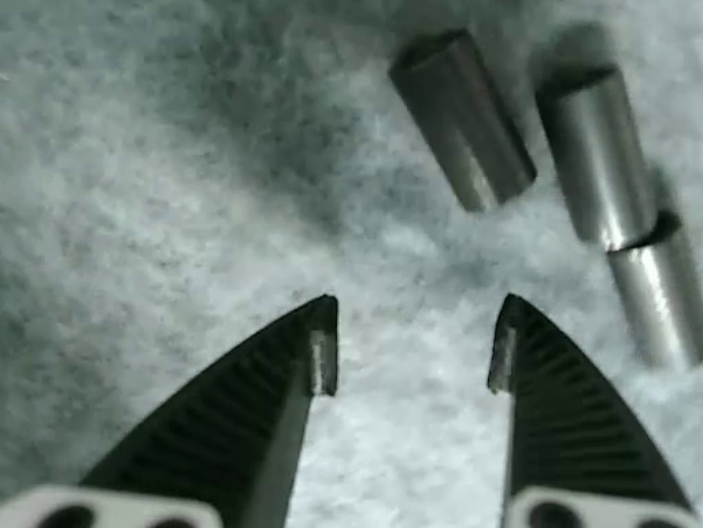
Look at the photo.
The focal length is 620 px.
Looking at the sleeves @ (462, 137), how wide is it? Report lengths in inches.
approx. 0.7in
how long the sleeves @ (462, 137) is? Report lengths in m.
approx. 0.038m
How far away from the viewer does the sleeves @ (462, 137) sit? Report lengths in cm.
approx. 12.5cm
